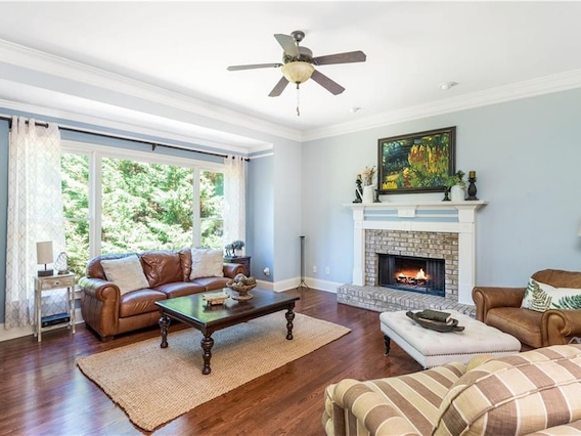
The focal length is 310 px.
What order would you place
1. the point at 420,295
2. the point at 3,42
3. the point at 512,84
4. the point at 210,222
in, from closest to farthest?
the point at 3,42
the point at 512,84
the point at 420,295
the point at 210,222

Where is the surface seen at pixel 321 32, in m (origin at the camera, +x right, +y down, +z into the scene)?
(0.27, -1.58, 2.63)

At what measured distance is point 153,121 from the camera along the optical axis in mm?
4188

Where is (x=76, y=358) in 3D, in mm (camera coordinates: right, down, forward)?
(-2017, 1325, 2912)

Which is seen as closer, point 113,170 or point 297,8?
point 297,8

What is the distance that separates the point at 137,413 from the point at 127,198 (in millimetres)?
3215

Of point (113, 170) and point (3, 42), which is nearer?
point (3, 42)

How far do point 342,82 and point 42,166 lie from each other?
3627 millimetres

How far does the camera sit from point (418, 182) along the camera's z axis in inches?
179

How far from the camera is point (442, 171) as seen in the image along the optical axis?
436 cm

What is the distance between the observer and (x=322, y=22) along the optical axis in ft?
8.17

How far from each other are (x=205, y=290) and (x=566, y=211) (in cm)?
441

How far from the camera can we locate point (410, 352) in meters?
2.53

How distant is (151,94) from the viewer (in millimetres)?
3817

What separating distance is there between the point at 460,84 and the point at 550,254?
88.6 inches

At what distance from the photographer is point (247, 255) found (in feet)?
19.9

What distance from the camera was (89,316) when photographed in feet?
11.7

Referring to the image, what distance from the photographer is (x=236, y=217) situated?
18.8 feet

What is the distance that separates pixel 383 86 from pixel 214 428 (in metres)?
3.82

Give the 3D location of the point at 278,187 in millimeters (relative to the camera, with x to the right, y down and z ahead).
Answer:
(-210, -543, 5574)

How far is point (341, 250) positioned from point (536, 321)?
2983mm

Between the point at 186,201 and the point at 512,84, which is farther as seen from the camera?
the point at 186,201

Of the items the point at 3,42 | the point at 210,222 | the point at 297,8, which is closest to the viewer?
the point at 297,8
